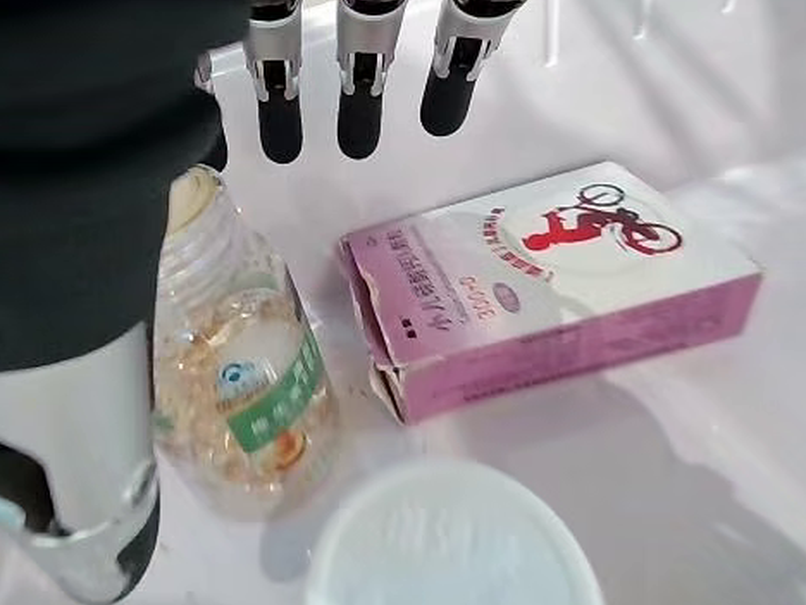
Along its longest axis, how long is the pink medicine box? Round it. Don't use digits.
eleven centimetres
